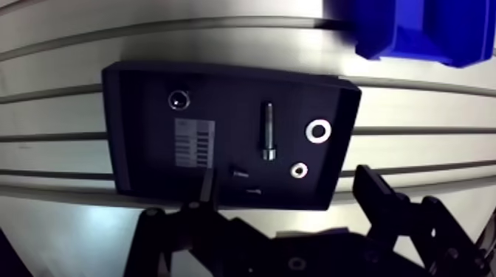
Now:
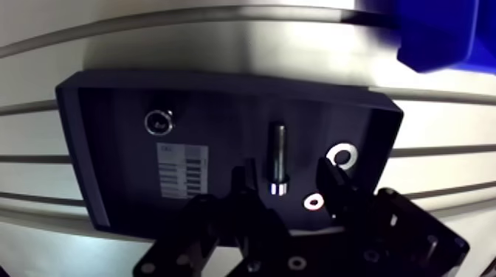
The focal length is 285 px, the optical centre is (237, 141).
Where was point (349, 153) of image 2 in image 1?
[324, 128]
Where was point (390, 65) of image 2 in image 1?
[353, 59]
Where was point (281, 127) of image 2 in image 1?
[269, 104]
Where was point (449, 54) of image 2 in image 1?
[385, 43]
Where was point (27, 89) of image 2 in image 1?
[68, 76]
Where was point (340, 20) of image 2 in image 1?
[313, 26]
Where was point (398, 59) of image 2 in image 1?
[356, 53]
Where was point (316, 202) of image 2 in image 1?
[301, 170]
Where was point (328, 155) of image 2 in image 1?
[307, 129]
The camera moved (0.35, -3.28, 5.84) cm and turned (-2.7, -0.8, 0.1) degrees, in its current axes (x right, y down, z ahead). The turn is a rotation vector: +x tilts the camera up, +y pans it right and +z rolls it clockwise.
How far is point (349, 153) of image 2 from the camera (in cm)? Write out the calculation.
In image 1: (324, 128)
Lens distortion: too large to triangulate
Estimated depth ≈ 19.0 cm
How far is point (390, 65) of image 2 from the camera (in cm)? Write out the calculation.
In image 1: (353, 59)
Lens distortion: too large to triangulate
Estimated depth ≈ 16.4 cm
